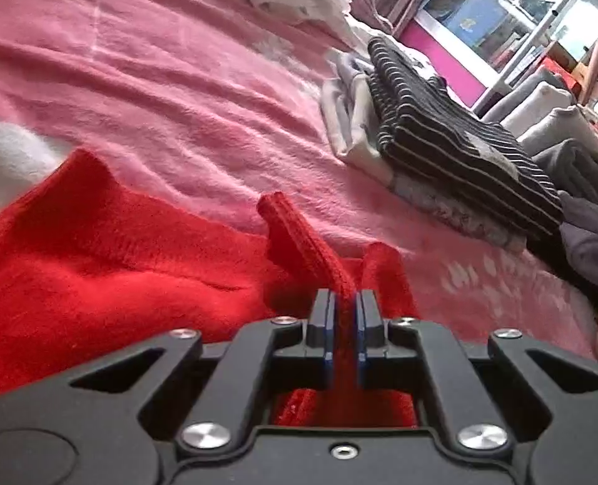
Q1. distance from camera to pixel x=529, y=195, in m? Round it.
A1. Roughly 0.38 meters from the viewpoint.

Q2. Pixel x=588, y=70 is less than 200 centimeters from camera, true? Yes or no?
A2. yes

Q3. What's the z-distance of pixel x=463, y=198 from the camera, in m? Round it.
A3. 0.37 meters or so.

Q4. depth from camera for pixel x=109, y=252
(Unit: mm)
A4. Approximately 185 millimeters.

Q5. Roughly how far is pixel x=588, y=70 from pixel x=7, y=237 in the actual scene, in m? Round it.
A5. I get 1.75 meters.

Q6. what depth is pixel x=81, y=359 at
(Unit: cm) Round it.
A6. It's about 14 centimeters away.

